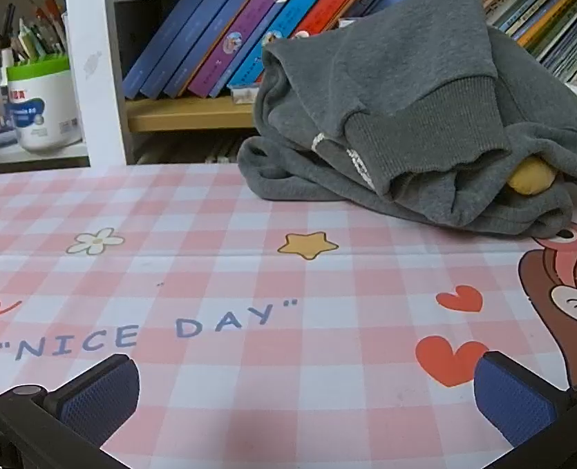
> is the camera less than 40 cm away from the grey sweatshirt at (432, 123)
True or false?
True
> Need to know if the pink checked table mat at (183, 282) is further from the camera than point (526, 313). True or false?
True
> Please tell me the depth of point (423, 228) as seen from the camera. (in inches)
12.5 in
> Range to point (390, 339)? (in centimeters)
22.4 cm
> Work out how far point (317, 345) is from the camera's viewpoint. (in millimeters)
223 mm
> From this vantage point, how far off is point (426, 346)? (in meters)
0.218 m
